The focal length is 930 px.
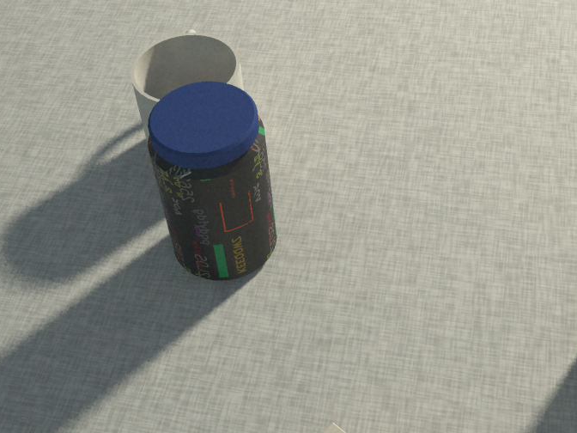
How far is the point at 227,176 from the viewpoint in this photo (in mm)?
627

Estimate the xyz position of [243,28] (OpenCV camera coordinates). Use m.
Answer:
(-0.045, -0.187, 0.922)

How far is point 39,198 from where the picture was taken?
0.786 meters

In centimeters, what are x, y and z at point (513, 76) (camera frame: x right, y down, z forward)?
(20.4, -12.7, 84.8)

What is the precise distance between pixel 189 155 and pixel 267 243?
0.122m

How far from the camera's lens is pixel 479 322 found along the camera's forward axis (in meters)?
0.675

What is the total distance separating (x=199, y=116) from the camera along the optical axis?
0.636 metres

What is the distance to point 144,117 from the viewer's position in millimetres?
751

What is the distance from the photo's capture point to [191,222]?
0.661m

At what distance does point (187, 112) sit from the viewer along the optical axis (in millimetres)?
639

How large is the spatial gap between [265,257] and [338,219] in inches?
2.91

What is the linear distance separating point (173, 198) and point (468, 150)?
0.906 ft

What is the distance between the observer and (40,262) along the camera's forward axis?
0.740 meters

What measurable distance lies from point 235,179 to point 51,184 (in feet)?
0.773

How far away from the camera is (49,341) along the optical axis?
27.11 inches

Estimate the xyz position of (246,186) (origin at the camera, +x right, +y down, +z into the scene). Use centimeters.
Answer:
(-2.9, -2.1, 64.5)

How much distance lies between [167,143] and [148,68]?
0.175 m
